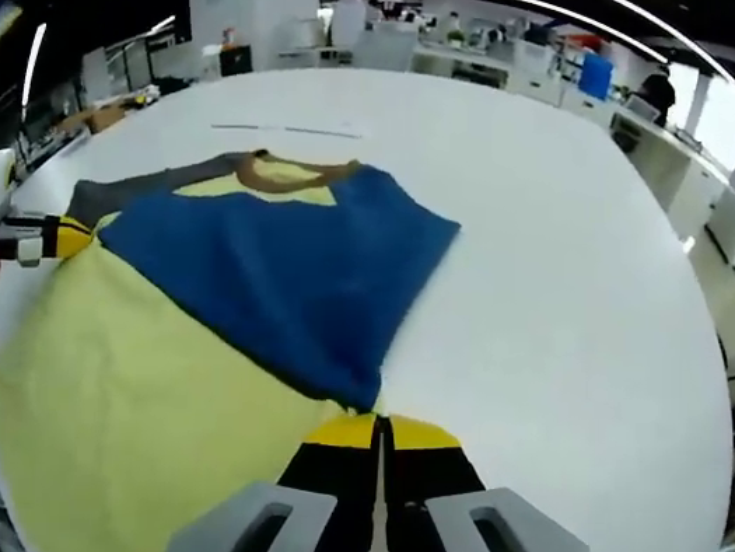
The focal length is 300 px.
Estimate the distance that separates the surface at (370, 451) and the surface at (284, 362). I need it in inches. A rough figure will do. 3 in
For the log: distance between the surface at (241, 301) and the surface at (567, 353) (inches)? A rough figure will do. 7 in
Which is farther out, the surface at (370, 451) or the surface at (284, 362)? the surface at (284, 362)
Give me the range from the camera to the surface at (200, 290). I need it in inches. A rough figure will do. 7 in
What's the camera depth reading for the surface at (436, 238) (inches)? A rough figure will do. 8 in
